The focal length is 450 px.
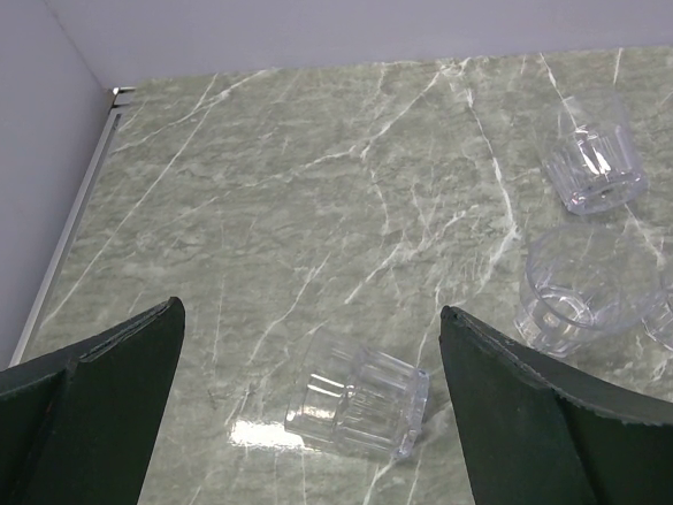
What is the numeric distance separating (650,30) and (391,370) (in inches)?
19.78

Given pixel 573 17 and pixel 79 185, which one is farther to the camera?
pixel 79 185

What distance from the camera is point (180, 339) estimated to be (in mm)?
147

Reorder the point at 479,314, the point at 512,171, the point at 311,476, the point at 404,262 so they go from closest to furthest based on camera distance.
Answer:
the point at 311,476 → the point at 479,314 → the point at 404,262 → the point at 512,171

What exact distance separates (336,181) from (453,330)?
376mm

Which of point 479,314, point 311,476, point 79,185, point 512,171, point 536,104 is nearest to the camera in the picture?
point 311,476

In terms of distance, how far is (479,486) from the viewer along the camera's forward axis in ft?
0.363

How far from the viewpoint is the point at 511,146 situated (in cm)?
49.0

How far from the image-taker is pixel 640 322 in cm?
38.2

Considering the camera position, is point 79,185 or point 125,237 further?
point 79,185

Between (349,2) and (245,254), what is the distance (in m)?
0.317

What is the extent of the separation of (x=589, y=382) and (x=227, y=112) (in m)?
0.558

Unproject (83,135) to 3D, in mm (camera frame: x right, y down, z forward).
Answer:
(-337, -156, 592)

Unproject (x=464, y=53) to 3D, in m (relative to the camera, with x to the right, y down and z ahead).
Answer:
(0.160, -0.249, 0.568)

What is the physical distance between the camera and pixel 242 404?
1.262 ft

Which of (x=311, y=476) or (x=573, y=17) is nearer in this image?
(x=311, y=476)

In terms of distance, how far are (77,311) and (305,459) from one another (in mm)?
278

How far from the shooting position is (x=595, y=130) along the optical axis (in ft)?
1.341

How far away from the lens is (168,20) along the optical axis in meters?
0.553

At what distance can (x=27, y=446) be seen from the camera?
0.073 metres

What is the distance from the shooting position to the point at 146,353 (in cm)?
12.0

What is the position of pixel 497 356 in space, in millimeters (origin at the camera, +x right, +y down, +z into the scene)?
(36, 23, 100)

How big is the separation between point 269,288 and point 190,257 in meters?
0.097
